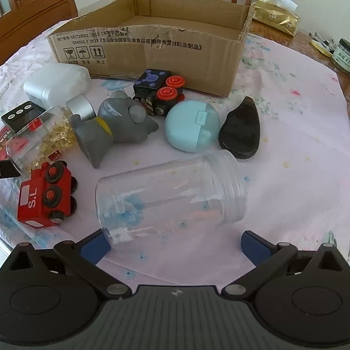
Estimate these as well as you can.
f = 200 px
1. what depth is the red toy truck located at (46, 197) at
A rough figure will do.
13 centimeters
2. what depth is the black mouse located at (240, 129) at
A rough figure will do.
18 centimeters
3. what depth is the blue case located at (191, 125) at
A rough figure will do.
17 centimeters
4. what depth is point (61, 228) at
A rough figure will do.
15 centimeters
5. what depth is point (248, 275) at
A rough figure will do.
6 centimeters
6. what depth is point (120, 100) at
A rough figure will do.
16 centimeters
